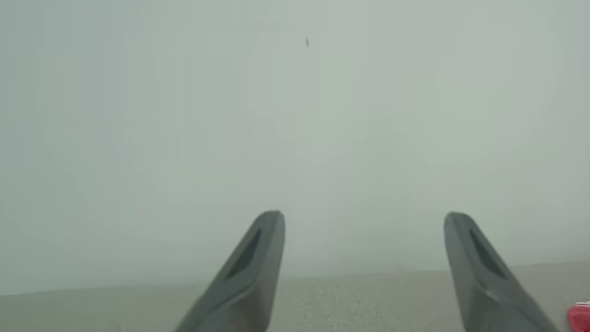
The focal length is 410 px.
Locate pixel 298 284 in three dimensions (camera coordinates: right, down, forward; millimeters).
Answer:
(4, 125, 427)

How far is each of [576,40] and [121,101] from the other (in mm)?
618

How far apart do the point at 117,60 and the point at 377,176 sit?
360mm

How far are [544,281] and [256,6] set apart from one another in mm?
466

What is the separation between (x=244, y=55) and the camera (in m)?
0.52

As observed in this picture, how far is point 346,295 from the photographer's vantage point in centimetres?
40.2

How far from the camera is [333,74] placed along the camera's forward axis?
53.2cm

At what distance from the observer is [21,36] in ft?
1.66

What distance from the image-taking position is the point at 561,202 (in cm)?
60.0

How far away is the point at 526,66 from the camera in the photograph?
54.2 cm

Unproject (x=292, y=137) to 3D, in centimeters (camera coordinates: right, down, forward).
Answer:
(-0.2, -3.7, 55.1)

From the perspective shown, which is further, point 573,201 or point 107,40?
point 573,201

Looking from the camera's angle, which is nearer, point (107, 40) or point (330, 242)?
point (107, 40)

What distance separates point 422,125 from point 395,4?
0.532ft

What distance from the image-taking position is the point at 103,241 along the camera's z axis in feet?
1.89

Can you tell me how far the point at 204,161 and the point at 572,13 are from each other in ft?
1.79

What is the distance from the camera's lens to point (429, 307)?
37.1cm

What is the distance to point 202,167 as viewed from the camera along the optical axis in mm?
556

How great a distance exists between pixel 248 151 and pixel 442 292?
0.988ft

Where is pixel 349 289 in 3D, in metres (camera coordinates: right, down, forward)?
(0.056, 0.128, 0.413)
